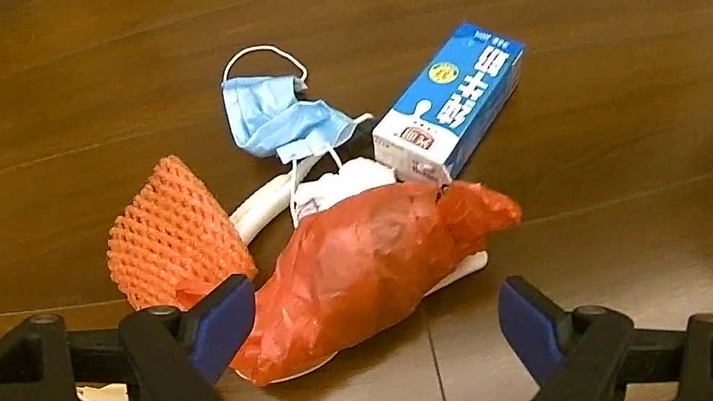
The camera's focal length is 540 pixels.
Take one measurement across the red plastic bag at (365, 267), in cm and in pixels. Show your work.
True size ~ 6.9 cm
Endpoints: (333, 205), (395, 323)
Size in pixels = sqrt((395 - 333)**2 + (323 - 205)**2) = 133 px
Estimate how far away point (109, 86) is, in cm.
45.6
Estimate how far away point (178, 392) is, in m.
0.070
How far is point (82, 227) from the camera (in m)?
0.367
